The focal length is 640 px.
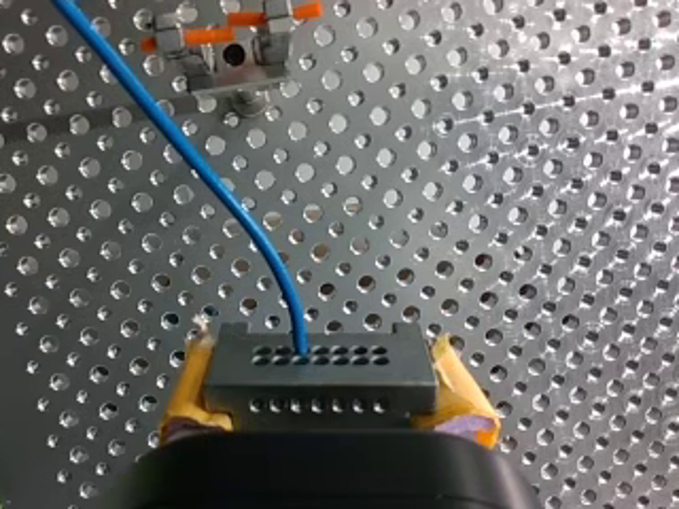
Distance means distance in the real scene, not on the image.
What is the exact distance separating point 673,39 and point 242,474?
32.5 centimetres

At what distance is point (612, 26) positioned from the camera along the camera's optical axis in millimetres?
315

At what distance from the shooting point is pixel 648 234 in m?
0.33

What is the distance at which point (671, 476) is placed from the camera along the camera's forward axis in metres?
0.36

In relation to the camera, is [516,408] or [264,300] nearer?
[264,300]

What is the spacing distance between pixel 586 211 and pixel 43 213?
26.6 cm

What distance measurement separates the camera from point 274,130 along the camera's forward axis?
1.001 ft

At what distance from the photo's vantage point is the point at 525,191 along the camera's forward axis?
0.32 meters

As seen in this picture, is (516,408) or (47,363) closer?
(47,363)

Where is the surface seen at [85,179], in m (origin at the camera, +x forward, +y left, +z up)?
(0.300, 0.120, 0.036)

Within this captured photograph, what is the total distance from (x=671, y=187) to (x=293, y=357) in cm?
28.4

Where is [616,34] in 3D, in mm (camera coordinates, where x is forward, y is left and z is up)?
(316, -132, 105)

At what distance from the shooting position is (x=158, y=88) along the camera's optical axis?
297mm

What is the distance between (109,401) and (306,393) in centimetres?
23.9

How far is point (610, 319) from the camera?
1.119 ft

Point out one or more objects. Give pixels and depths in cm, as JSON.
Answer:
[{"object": "connector", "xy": [321, 380], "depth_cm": 11.2}]

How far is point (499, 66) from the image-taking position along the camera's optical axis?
0.31m

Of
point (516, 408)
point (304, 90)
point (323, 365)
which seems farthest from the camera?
point (516, 408)
